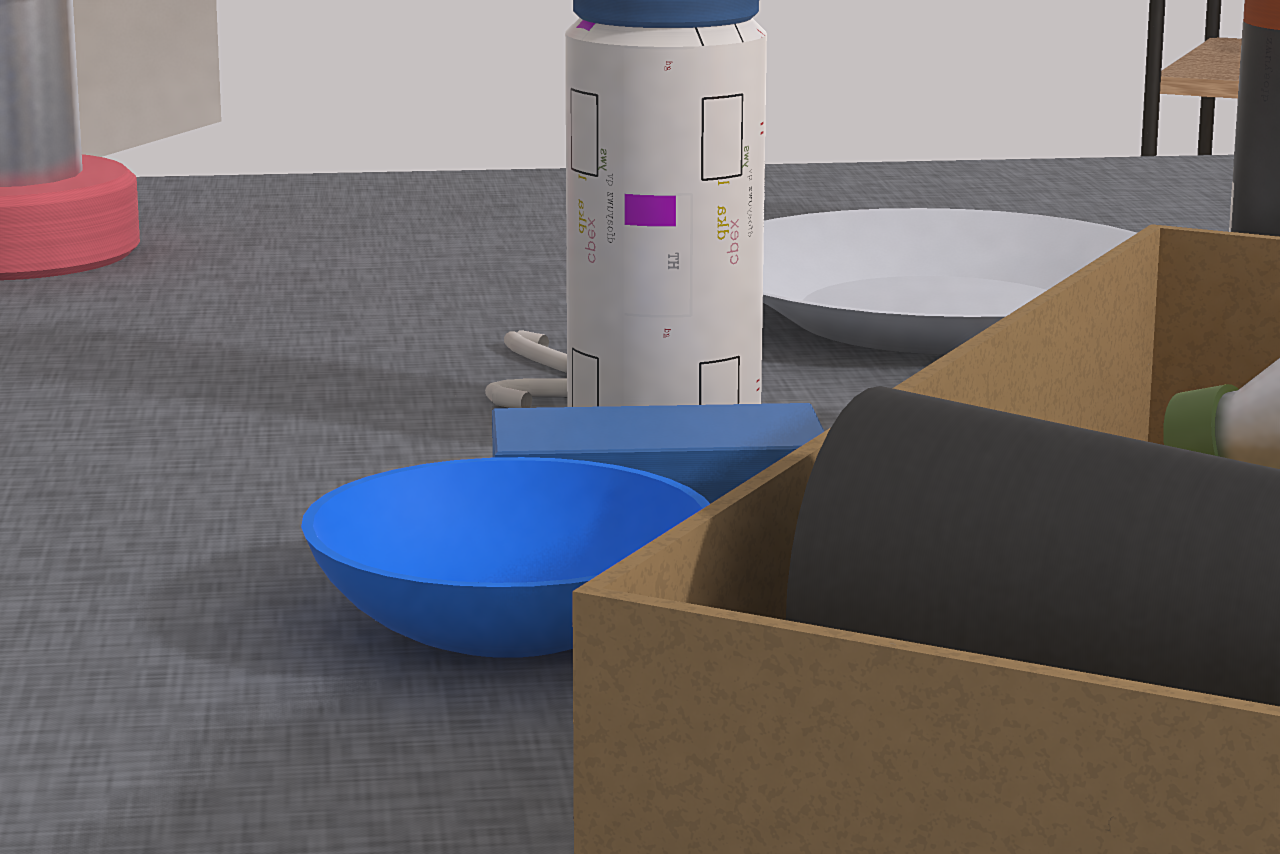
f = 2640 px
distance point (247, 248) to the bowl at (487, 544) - 444 mm
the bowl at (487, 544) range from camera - 727 mm
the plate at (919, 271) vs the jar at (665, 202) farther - the plate
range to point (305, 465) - 832 mm
